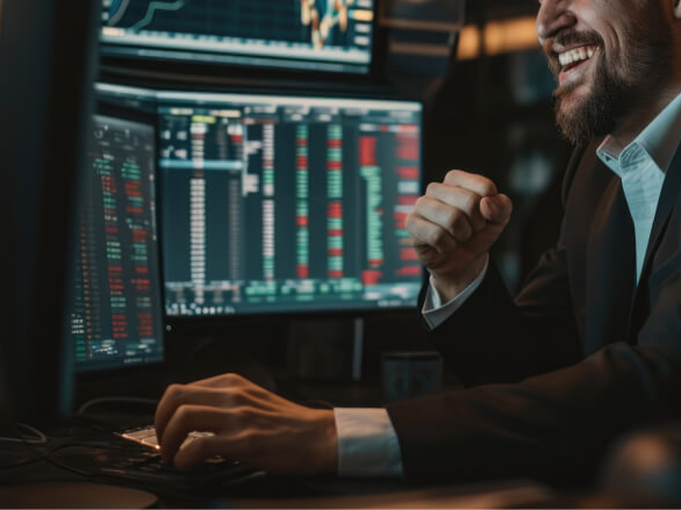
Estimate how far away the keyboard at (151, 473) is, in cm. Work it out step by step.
Edge pixels: (49, 447), (263, 476)
Physical span ≈ 21.3 cm
Apparent span = √((263 - 49)² + (476 - 447)²) = 216 px
Focal length ≈ 1010 px
Depth = focal length · physical span / apparent span = 1010 · 21.3 / 216 = 99.6 cm
